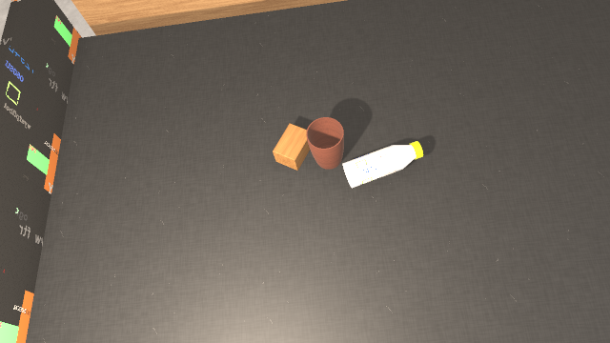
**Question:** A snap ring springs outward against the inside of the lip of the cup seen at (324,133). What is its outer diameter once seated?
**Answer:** 5.9 cm

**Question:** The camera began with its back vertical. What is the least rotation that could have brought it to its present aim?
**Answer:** 62 deg

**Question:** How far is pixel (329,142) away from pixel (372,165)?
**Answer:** 10.5 cm

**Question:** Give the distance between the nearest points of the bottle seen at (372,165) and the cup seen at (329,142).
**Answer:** 1.0 cm

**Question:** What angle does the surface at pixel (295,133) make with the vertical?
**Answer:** 90 deg

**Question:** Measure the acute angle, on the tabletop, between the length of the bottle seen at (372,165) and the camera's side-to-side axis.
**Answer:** 19 deg

